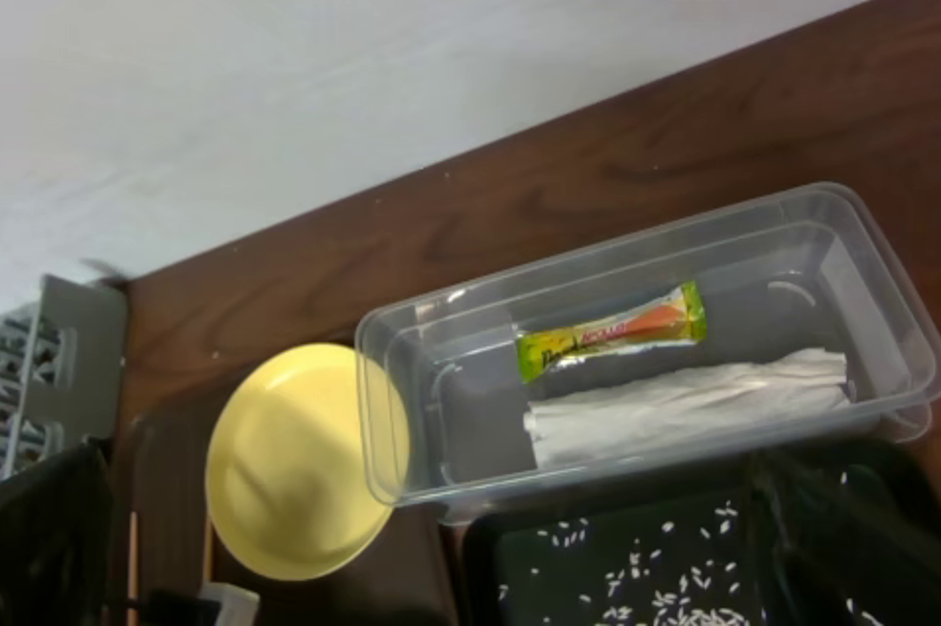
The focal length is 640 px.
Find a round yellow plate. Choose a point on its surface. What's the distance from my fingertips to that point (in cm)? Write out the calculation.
Where the fingertips would meet: pixel (416, 503), depth ≈ 9.5 cm
Round yellow plate: pixel (298, 516), depth ≈ 51.1 cm
Forward = object depth - fingertip depth = 51.1 - 9.5 = 41.6 cm
Right of the fingertips ≈ -9.6 cm
Down from the fingertips ≈ 16.4 cm
Straight-line distance = √(forward² + right² + down²) = √(41.6² + (-9.6)² + 16.4²) = 45.7 cm
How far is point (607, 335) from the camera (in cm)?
46.0
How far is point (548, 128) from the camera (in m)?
0.584
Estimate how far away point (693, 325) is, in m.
0.444
